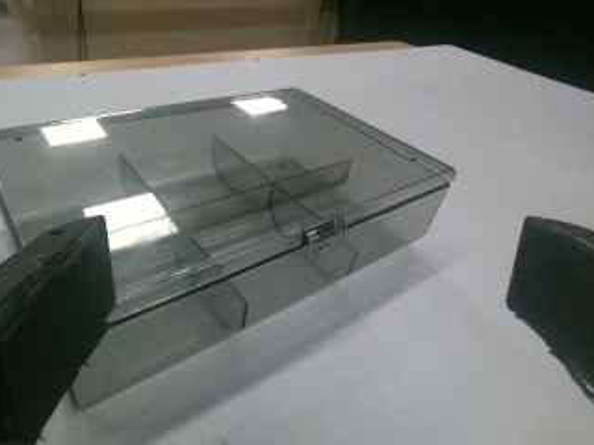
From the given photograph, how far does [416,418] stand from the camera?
14.7 centimetres

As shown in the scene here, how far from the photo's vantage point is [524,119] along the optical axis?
1.475ft

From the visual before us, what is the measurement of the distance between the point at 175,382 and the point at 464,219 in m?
0.201

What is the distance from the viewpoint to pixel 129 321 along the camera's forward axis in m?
0.099

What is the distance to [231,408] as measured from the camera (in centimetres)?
13.7

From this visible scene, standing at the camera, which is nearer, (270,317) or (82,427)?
(82,427)

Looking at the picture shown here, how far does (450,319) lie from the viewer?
19.0cm

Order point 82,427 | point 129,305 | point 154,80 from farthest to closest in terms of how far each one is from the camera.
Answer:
point 154,80
point 82,427
point 129,305

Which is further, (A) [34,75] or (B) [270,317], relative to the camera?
(A) [34,75]

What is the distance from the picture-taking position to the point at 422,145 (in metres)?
0.348

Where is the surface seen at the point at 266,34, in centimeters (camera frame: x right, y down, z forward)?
(-13.8, -83.4, 177.4)

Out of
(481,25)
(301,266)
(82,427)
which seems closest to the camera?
(82,427)

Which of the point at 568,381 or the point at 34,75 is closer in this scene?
the point at 568,381

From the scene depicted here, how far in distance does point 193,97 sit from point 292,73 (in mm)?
147

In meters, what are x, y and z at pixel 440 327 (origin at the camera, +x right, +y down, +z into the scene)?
(0.064, 0.047, 0.186)

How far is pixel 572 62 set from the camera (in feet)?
2.757

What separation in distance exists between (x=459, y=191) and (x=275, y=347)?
19.2cm

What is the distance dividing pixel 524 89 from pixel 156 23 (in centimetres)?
137.9

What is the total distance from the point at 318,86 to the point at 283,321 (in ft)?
1.075

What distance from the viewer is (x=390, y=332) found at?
0.582 feet

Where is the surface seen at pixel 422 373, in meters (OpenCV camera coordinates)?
(0.049, 0.060, 0.164)

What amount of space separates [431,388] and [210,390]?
0.276ft

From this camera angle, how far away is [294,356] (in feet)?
0.520
